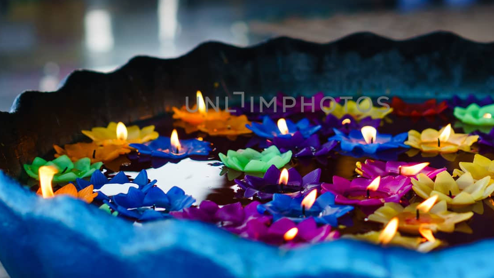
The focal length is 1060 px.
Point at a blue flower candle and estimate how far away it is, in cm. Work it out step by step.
Pixel: (306, 208)
Endpoints: (259, 206), (351, 210)
Size in the image = √((351 − 259)² + (210 − 206)²) = 92 px
True size ≈ 7.9 cm
Distance = focal length × true size ÷ size in the image = 1060 × 7.9 ÷ 92 = 91.0 cm
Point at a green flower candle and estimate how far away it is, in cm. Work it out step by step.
Pixel: (63, 168)
Endpoints: (25, 168), (100, 167)
Size in the image = √((100 − 25)² + (168 − 167)²) = 75 px
True size ≈ 7.1 cm
Distance = focal length × true size ÷ size in the image = 1060 × 7.1 ÷ 75 = 100.3 cm
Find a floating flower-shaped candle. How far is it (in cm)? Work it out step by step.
Pixel: (421, 216)
Endpoints: (370, 215), (470, 218)
Size in the image = √((470 − 370)² + (218 − 215)²) = 100 px
True size ≈ 8.3 cm
Distance = focal length × true size ÷ size in the image = 1060 × 8.3 ÷ 100 = 88.0 cm
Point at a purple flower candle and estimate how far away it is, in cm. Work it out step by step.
Pixel: (225, 215)
Endpoints: (172, 213), (270, 218)
Size in the image = √((270 − 172)² + (218 − 213)²) = 98 px
True size ≈ 8.1 cm
Distance = focal length × true size ÷ size in the image = 1060 × 8.1 ÷ 98 = 87.6 cm
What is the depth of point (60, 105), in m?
1.10
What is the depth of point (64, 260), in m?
0.76
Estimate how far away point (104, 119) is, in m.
1.17
